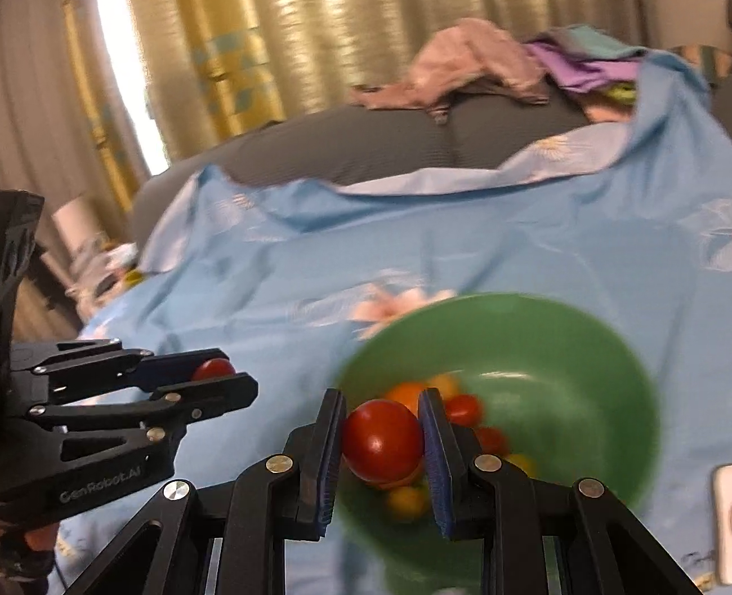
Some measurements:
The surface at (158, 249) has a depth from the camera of 27 inches.
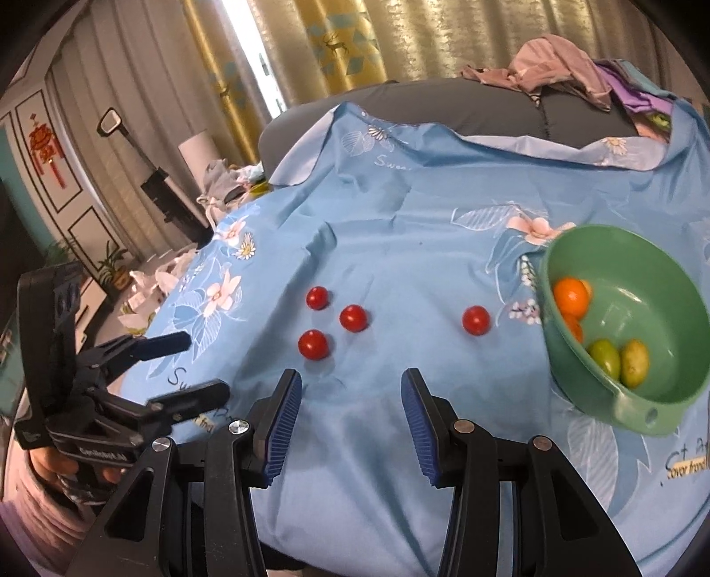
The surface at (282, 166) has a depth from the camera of 26 inches.
